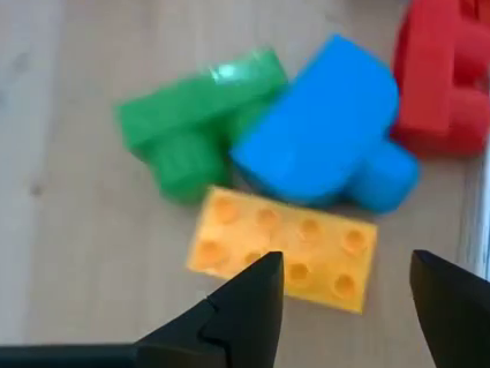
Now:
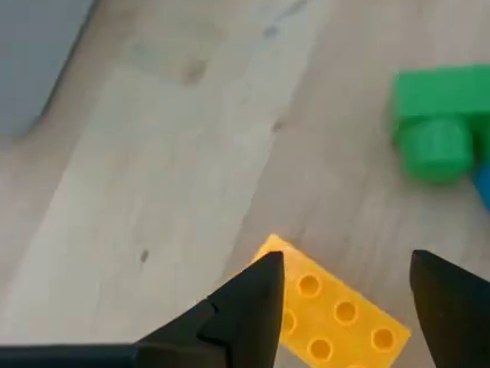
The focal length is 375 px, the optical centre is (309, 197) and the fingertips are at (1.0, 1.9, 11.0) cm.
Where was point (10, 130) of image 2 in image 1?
out of view
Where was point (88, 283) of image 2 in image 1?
out of view
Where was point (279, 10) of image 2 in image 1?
[2, 72]
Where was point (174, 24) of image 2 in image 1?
out of view
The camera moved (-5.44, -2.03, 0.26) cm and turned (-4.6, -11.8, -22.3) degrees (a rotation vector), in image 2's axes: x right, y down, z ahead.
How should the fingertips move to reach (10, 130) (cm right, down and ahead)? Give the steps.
Match in image 1: out of view, so can't triangulate
Estimated depth ~ 18.0 cm
Right of the camera ~ -14.6 cm
Down from the camera ~ -3.2 cm
From the fingertips = (right, down, depth) - fingertips = (-14.6, -3.2, 18.0) - (1.0, 1.9, 11.0) = (-15.6, -5.1, 7.0) cm
Between the fingers? no
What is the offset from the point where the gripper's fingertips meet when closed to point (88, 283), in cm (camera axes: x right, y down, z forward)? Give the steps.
Match in image 1: out of view, so can't triangulate
Estimated depth ~ 16.4 cm
Right of the camera = (x - centre x) * depth / focal length = (88 - 309) * 16.4 / 375 = -9.7 cm
Down from the camera = (y - centre y) * depth / focal length = (283 - 197) * 16.4 / 375 = 3.8 cm
From the fingertips = (right, down, depth) - fingertips = (-9.7, 3.8, 16.4) - (1.0, 1.9, 11.0) = (-10.7, 1.9, 5.4) cm
Between the fingers? no
